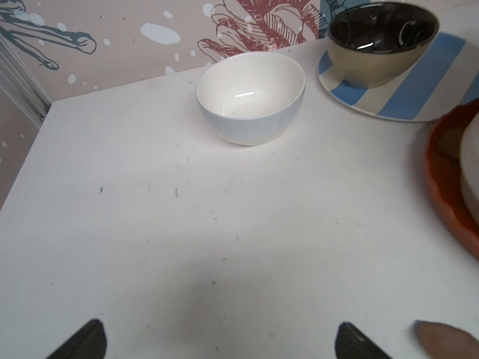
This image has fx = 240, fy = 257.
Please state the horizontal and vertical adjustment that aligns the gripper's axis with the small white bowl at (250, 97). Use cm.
3.8 right / 5.7 up
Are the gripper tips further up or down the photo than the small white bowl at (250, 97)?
down
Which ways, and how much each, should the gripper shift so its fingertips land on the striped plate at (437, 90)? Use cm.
26.2 right / 6.7 up / 24.9 forward
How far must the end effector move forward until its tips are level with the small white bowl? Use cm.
26.6
